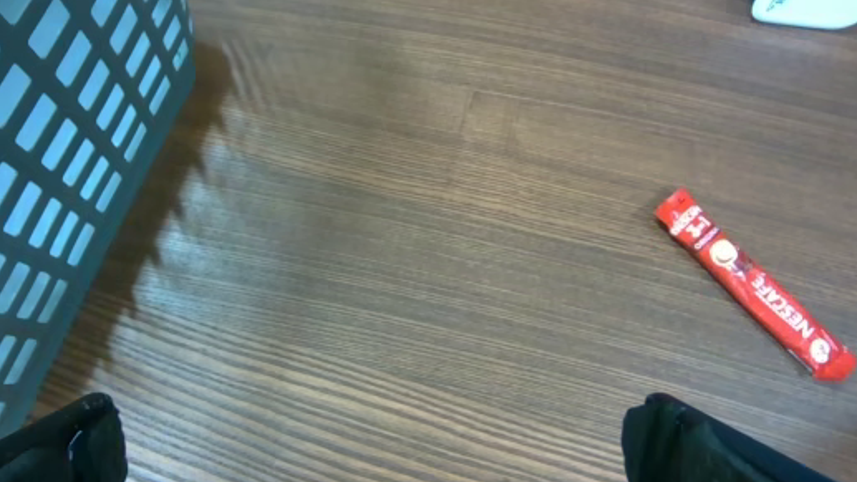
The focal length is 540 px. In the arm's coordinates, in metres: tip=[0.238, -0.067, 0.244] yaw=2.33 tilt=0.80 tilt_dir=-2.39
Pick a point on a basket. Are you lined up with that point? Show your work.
Basket: at (22, 30)
Where the gripper would land, going straight down: (375, 424)
Offset right in the image ≈ -0.148 m
Offset up in the image ≈ 0.151 m
Image right, in the arm's axes = (cos(yaw), sin(yaw)) = (cos(2.33), sin(2.33)) = (-0.688, 0.725)
Image up, in the arm's axes = (-sin(yaw), cos(yaw)) = (-0.725, -0.688)
Move = offset right × image right + offset up × image up = -0.148 × (-0.688, 0.725) + 0.151 × (-0.725, -0.688) = (-0.008, -0.211) m
New position = tip + move = (0.238, -0.067) + (-0.008, -0.211) = (0.230, -0.278) m
Length of the move = √((-0.008)² + (-0.211)²) = 0.211 m
Lined up (within 0.02 m)? 0.211 ≥ 0.02, so no
